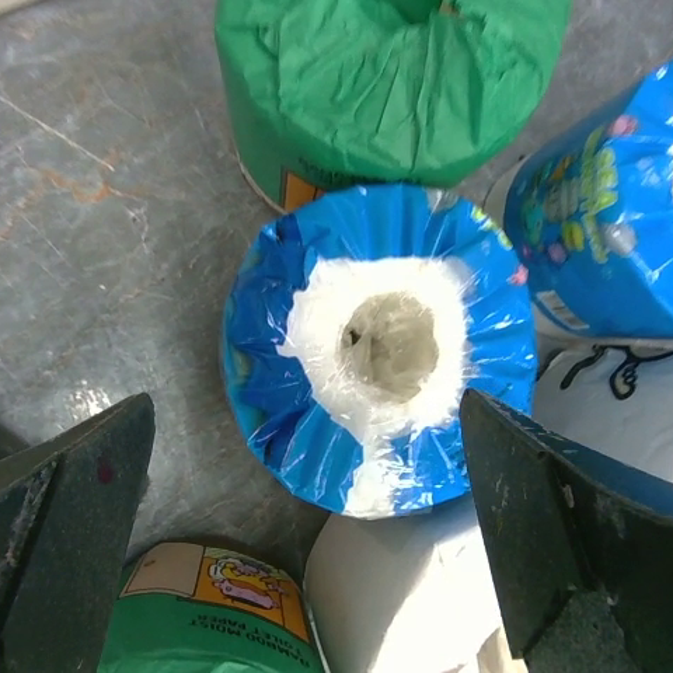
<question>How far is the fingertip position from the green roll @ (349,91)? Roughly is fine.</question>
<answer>9 cm</answer>
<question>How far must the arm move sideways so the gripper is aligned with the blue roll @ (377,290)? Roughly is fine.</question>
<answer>right by 2 cm</answer>
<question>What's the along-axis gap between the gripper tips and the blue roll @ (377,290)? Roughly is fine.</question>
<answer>4 cm</answer>
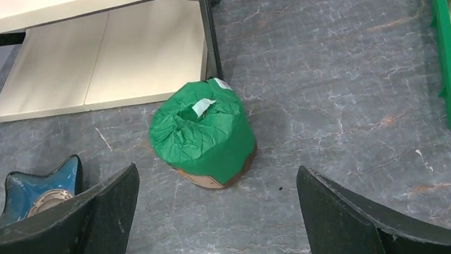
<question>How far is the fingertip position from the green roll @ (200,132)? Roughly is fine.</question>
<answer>21 cm</answer>
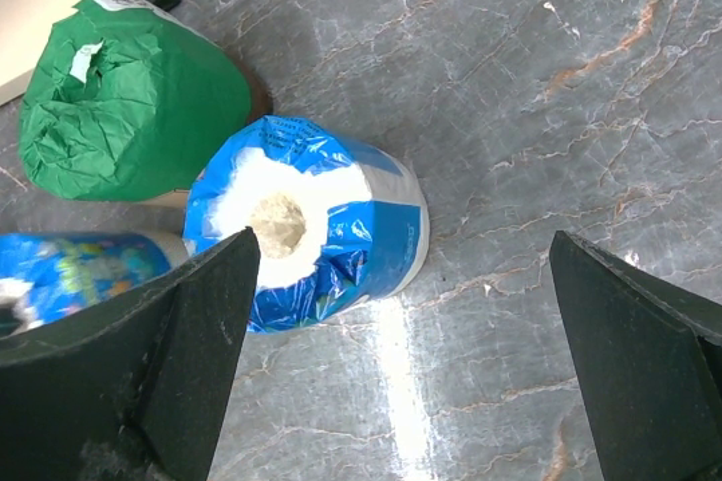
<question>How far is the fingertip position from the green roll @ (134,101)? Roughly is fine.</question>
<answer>21 cm</answer>
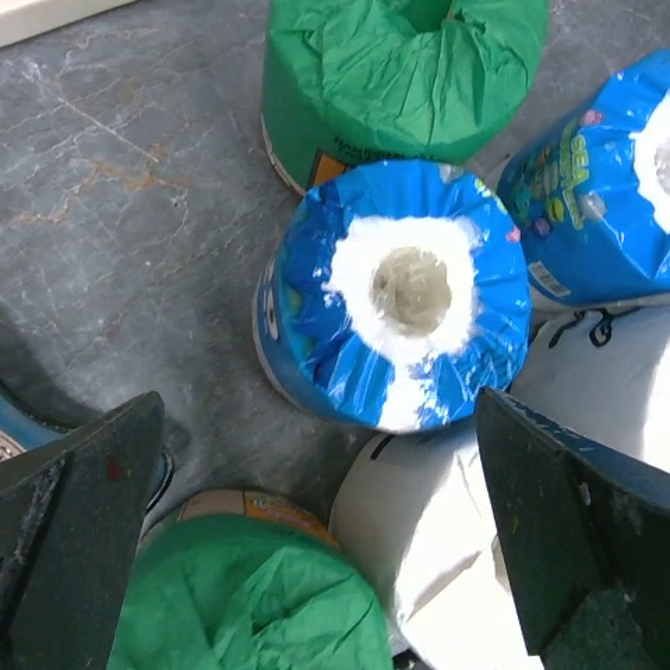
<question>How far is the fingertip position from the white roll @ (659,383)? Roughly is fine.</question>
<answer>16 cm</answer>
